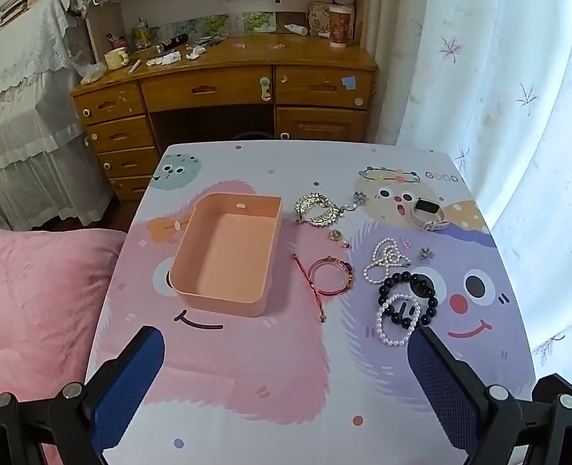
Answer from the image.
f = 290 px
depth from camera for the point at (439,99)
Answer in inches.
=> Approx. 22.0 in
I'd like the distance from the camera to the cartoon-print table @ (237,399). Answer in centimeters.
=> Approx. 29.6 cm
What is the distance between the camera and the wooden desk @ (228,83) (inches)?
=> Approx. 34.9 in
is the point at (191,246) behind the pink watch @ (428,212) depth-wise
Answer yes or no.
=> No
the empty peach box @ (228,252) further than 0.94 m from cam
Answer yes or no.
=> No
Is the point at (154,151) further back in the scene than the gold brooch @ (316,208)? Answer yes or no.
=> Yes
